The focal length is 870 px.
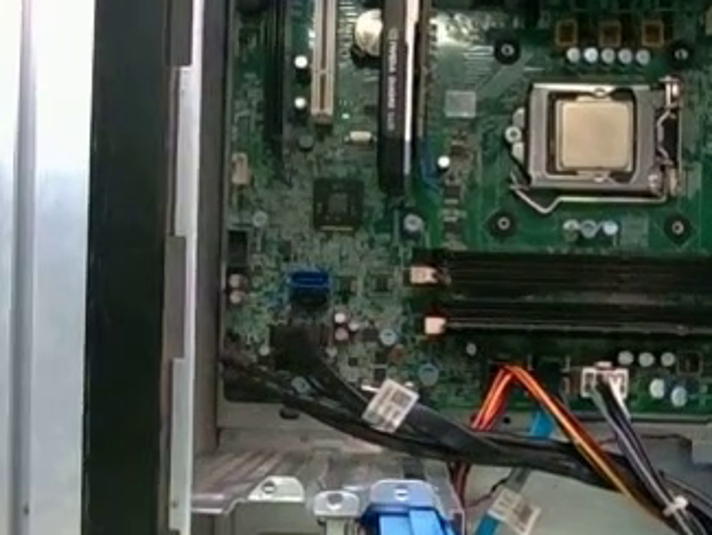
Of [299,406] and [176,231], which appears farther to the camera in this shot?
[299,406]

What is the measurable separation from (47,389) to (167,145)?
21.0 cm

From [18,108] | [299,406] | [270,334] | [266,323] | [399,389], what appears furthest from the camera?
[18,108]

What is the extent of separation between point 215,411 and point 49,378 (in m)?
0.08

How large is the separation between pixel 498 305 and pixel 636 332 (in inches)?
2.32

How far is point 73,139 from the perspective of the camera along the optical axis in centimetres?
40.4

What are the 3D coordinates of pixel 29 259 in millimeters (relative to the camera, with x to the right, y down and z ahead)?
(-149, -3, 399)

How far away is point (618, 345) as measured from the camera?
0.36 metres

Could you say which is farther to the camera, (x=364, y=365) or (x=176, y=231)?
(x=364, y=365)

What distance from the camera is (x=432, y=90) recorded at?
38.3 cm

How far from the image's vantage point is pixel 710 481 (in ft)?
1.22

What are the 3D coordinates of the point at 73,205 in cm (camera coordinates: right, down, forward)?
(-12.9, -2.8, 40.1)

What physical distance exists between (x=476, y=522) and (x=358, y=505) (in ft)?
0.37

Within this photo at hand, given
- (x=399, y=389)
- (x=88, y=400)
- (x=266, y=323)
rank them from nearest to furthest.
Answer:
(x=88, y=400) → (x=399, y=389) → (x=266, y=323)

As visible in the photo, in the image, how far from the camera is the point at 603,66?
1.244ft

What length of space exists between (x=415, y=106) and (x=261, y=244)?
10.0 centimetres

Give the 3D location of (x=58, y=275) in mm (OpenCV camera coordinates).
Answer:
(-136, 4, 398)

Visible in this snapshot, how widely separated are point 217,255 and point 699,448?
22.3cm

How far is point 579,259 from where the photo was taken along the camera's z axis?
0.37m

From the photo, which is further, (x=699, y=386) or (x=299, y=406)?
(x=699, y=386)

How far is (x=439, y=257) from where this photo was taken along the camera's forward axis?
14.33 inches

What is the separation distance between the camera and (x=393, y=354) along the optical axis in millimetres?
369

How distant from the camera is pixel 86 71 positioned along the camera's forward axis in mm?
406
